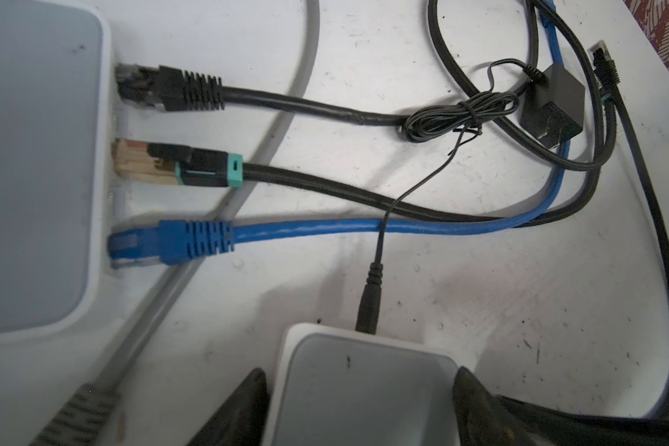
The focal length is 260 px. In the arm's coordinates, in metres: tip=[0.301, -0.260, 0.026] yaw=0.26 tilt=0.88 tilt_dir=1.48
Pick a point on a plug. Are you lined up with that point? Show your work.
Plug: at (551, 120)
Where the gripper would land, going straight down: (355, 381)
Offset right in the picture ≈ 0.155 m
Offset up in the picture ≈ 0.151 m
Picture right, in the arm's axes = (cos(yaw), sin(yaw)) = (cos(0.26), sin(0.26)) = (0.966, 0.257)
Picture up, in the arm's axes = (-sin(yaw), cos(yaw)) = (-0.257, 0.966)
Move = offset right * picture right + offset up * picture up = 0.155 * (0.966, 0.257) + 0.151 * (-0.257, 0.966) = (0.111, 0.186) m
Target = tip + move = (0.301, -0.260) + (0.111, 0.186) = (0.412, -0.074) m
Distance to move = sqrt(0.111^2 + 0.186^2) = 0.217 m
Lined up (within 0.02 m)? 0.217 >= 0.02, so no
